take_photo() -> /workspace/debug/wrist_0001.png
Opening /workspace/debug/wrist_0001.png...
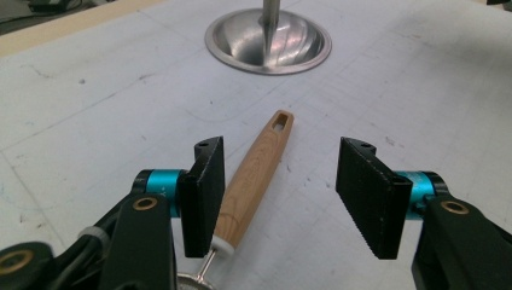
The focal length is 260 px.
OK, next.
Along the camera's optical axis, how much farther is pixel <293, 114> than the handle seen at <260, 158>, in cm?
5.2 centimetres
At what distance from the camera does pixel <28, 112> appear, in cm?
21.8 centimetres
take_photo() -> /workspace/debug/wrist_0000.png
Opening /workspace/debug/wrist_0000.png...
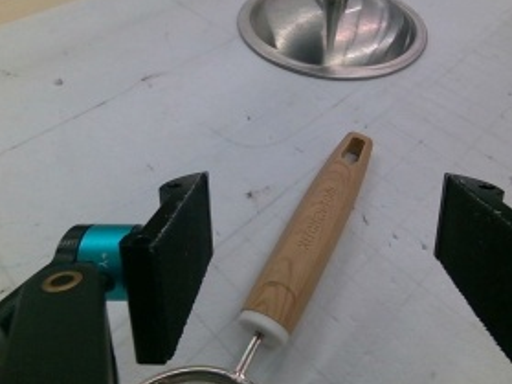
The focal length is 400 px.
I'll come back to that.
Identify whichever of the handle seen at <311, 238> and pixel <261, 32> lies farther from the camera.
pixel <261, 32>
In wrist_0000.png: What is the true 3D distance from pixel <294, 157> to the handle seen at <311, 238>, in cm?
6.5 centimetres
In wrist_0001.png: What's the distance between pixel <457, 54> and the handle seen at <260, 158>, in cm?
29.8 centimetres
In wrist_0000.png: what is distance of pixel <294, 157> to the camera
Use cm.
22.2 centimetres
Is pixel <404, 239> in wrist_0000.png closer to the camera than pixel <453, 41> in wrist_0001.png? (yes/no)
yes
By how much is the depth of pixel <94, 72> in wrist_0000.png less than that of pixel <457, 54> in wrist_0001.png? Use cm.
4.3 centimetres
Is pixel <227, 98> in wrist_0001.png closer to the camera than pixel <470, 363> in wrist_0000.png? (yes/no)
no
